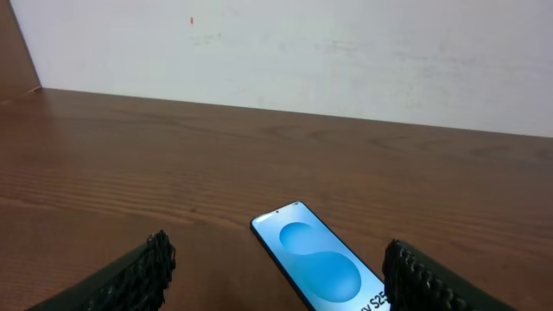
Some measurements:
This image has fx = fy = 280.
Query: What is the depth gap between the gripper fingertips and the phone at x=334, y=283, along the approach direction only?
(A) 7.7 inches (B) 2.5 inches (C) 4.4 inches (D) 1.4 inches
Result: (C) 4.4 inches
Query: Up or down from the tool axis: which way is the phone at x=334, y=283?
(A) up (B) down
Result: (B) down
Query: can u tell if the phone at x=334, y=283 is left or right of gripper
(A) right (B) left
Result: (A) right
